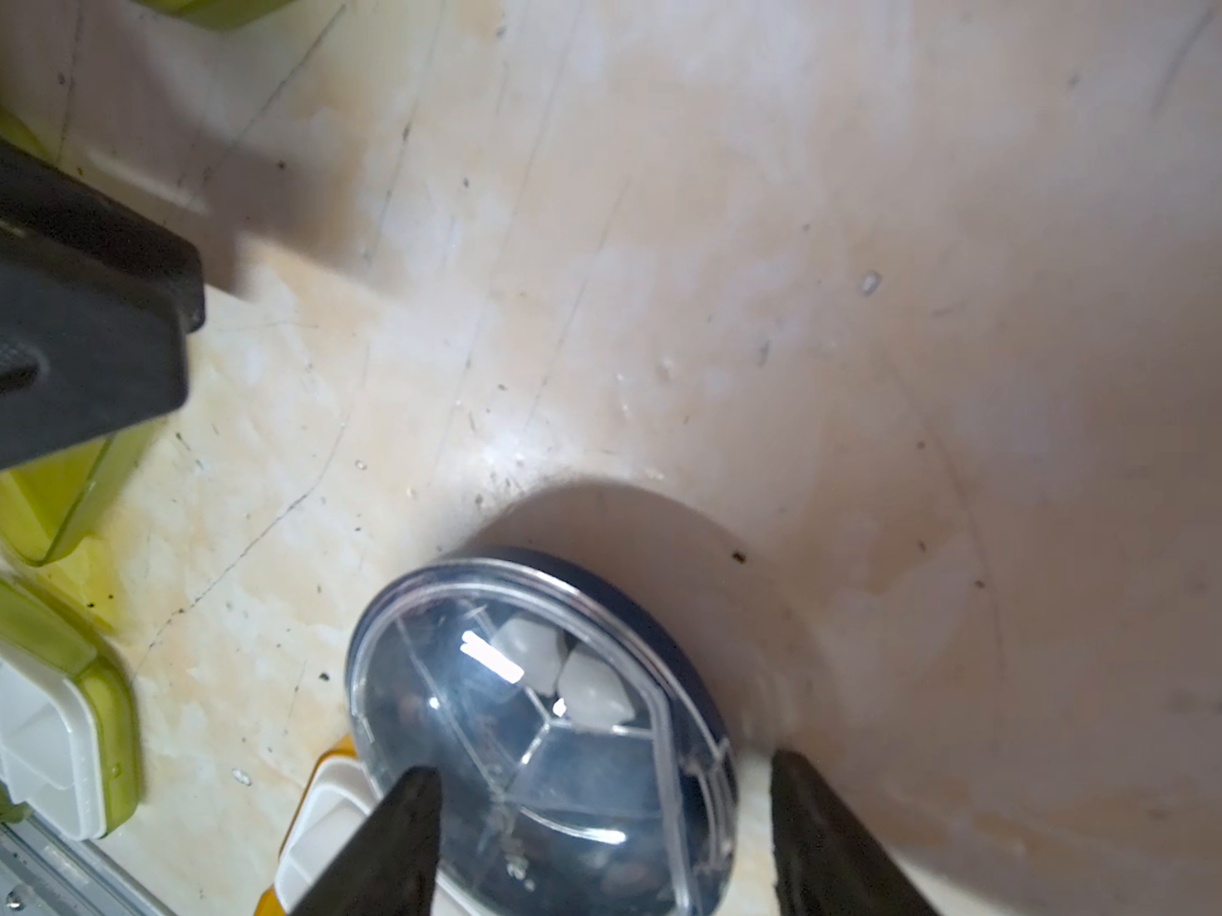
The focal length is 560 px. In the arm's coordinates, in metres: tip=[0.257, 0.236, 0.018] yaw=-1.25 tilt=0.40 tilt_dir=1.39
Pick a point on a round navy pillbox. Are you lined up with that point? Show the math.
Round navy pillbox: at (539, 734)
Spot straight below the gripper: (606, 800)
Offset right in the image ≈ -0.013 m
Offset up in the image ≈ 0.009 m
Image right, in the arm's axes = (cos(yaw), sin(yaw)) = (cos(-1.25), sin(-1.25)) = (0.315, -0.949)
Image up, in the arm's axes = (-sin(yaw), cos(yaw)) = (0.949, 0.315)
Move = offset right × image right + offset up × image up = -0.013 × (0.315, -0.949) + 0.009 × (0.949, 0.315) = (0.004, 0.015) m
Goal = tip + move = (0.257, 0.236) + (0.004, 0.015) = (0.261, 0.251) m
Distance to move = √(0.004² + 0.015²) = 0.016 m
Lined up (within 0.02 m)? 0.016 < 0.02, so yes
